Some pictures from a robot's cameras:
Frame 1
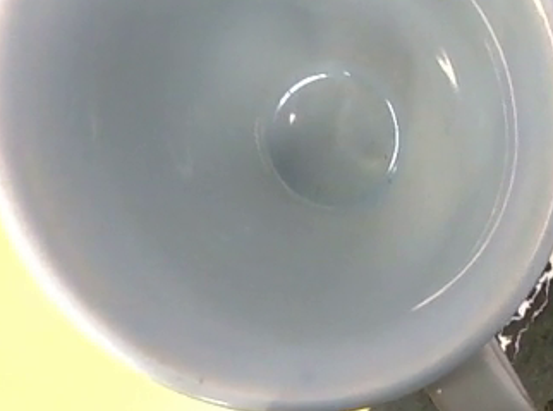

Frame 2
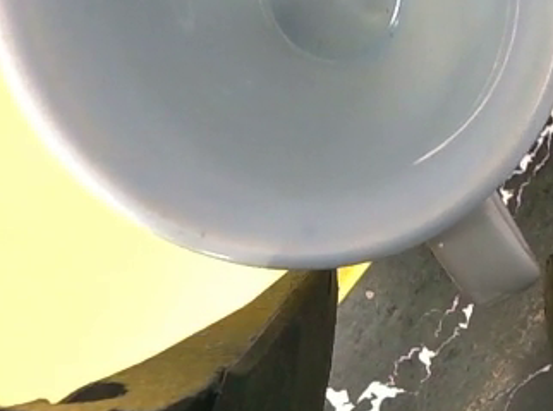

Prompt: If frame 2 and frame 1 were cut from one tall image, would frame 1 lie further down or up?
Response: Up

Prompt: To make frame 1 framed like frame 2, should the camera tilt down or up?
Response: Down

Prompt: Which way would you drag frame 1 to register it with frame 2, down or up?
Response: Up

